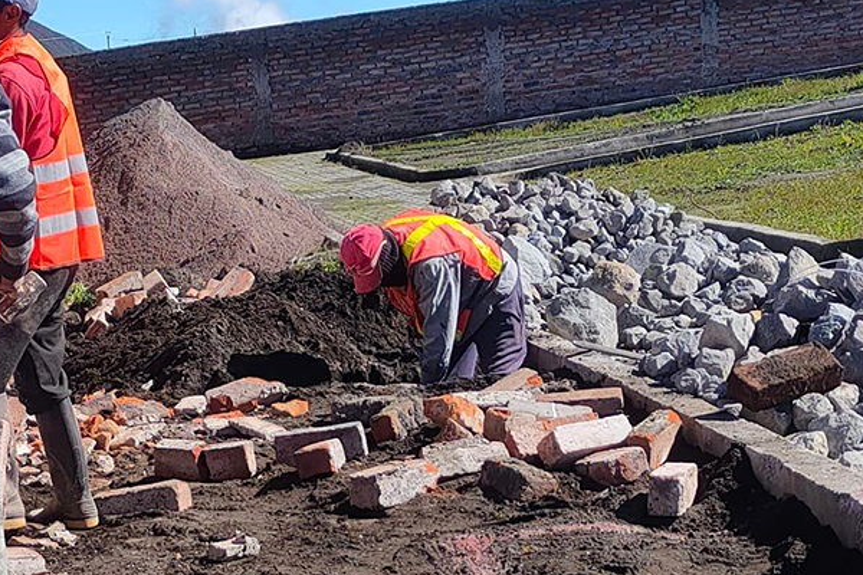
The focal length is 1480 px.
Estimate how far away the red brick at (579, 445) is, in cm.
564.5
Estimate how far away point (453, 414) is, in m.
6.137
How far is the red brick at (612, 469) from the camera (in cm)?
537.9
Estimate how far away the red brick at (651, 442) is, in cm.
560.9
